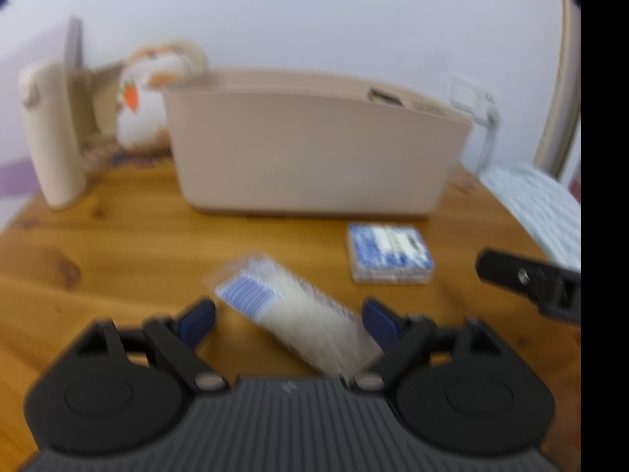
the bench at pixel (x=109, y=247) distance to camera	20.6 cm.
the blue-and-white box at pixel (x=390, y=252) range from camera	19.5 cm.
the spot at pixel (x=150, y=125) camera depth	30.4 cm.
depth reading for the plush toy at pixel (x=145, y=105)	29.0 cm.
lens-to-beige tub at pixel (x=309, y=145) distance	19.7 cm.
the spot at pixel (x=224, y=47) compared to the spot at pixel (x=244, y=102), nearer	The spot at pixel (x=244, y=102).
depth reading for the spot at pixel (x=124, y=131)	30.9 cm.
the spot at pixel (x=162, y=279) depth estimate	18.6 cm.
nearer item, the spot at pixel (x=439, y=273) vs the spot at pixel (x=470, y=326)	The spot at pixel (x=470, y=326).
